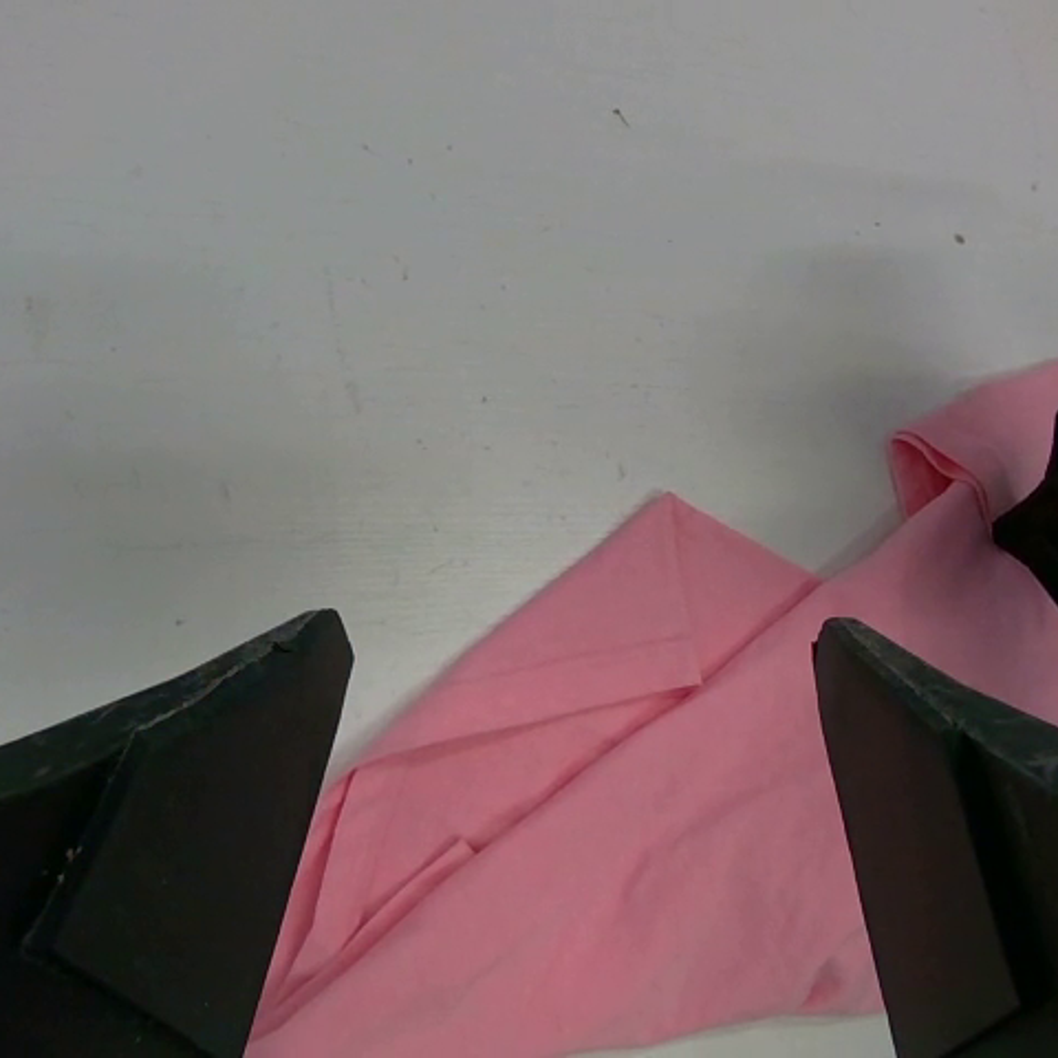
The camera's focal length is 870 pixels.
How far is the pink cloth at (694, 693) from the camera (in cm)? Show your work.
Real size ≈ 22.3 cm
Endpoints: (634, 519), (805, 1013)
Size in the image = √((805 - 634)² + (1013 - 519)²) = 523 px
Distance = focal length · real size / size in the image = 870 · 22.3 / 523 = 37.1 cm
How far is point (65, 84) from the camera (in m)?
0.339
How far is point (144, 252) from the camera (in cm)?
34.0
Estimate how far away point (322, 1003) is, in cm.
30.0
